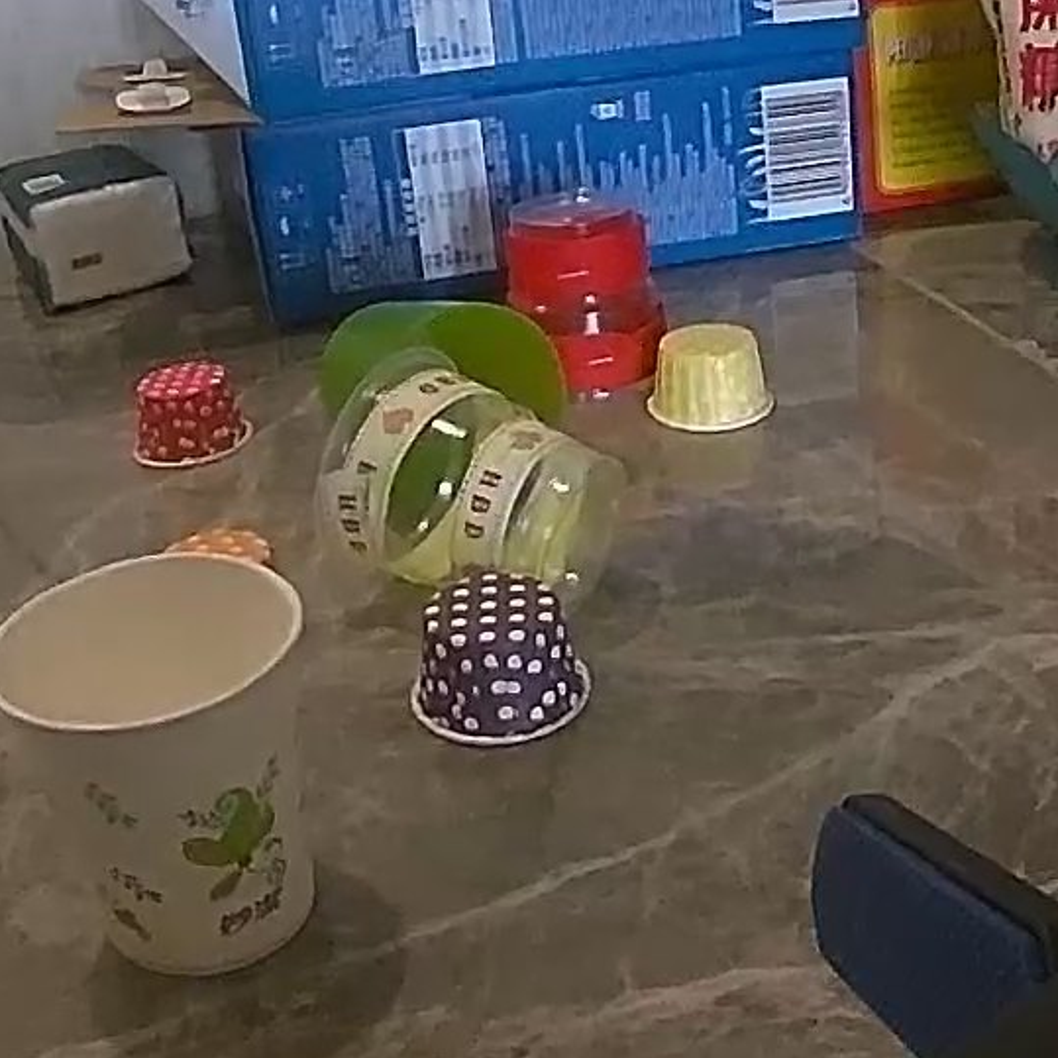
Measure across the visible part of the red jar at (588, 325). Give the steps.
True span ≈ 8.4 cm
Opposite edges: (564, 198), (602, 397)
Span in pixels = √((602 − 564)² + (397 − 198)²) = 203 px
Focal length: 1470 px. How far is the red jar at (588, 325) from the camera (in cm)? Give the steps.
Distance from the camera = focal length × true span / span in pixels = 1470 × 8.4 / 203 = 60.8 cm
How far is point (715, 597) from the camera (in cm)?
45.0
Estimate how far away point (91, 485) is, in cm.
59.8
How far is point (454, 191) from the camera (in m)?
0.716
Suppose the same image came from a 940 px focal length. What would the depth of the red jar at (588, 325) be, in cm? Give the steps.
Distance from the camera = focal length × true span / span in pixels = 940 × 8.4 / 203 = 38.9 cm
